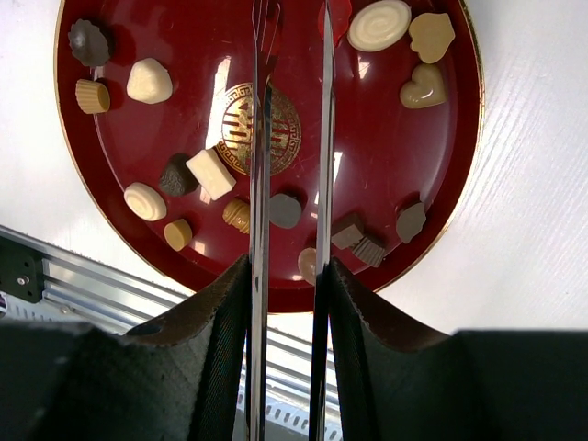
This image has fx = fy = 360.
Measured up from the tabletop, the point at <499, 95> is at 0.0 centimeters.
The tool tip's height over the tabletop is 13.7 centimeters.
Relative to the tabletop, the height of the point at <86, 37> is 2.3 centimeters.
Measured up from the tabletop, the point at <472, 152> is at 2.5 centimeters.
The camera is 26.1 centimeters above the tabletop.
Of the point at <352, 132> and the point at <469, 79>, the point at <469, 79> is higher.
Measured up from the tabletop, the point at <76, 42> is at 2.4 centimeters.
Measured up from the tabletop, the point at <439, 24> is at 2.0 centimeters.
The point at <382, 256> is 1.9 centimeters above the tabletop.
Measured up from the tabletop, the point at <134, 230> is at 1.5 centimeters.
